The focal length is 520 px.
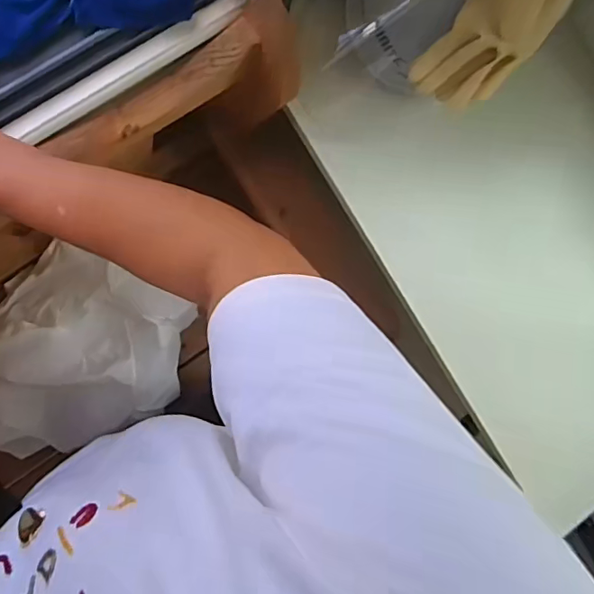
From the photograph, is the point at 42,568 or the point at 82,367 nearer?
the point at 42,568

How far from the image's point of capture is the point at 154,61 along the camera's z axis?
0.472 meters

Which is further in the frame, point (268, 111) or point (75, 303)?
point (75, 303)

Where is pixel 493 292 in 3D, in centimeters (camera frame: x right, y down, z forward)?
(32.1, -1.7, 96.6)

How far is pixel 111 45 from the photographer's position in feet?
1.455

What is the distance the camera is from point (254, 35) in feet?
1.600

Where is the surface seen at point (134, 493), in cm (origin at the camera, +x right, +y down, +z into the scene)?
(-8.9, 10.3, 28.0)

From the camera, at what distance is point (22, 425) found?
0.864m

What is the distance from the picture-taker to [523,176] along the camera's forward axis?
87.9cm

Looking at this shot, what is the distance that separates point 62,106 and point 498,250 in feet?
2.444

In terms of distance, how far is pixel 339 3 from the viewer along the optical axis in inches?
23.42

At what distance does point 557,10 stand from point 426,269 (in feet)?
1.819

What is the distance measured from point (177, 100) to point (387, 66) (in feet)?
0.851

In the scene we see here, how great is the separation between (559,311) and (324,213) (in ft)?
1.419

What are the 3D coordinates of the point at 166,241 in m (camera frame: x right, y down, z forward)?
(-0.091, -0.040, 0.346)

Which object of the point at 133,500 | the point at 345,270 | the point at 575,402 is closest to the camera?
the point at 133,500

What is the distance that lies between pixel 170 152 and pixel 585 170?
61.4cm

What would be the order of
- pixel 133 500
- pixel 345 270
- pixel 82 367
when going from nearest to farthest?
pixel 133 500, pixel 345 270, pixel 82 367

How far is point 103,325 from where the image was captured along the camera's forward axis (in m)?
0.797

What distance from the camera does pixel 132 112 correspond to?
0.490 metres

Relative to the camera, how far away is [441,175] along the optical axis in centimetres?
96.5

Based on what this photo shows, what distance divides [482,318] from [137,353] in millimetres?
595

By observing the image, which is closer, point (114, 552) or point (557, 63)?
point (114, 552)
